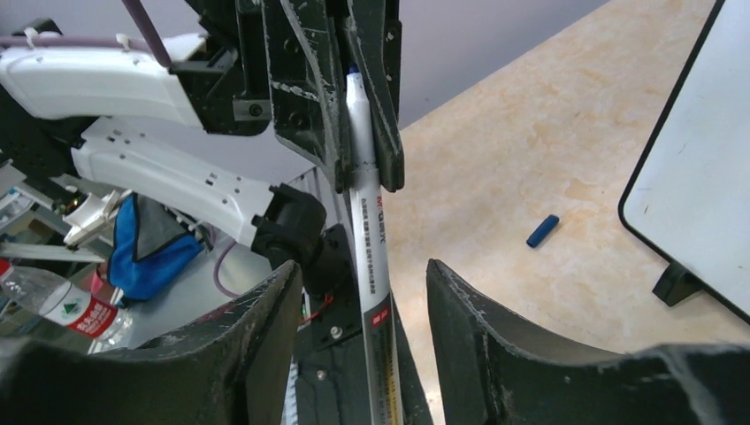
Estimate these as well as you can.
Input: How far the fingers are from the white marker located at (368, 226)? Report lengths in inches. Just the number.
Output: 1.4
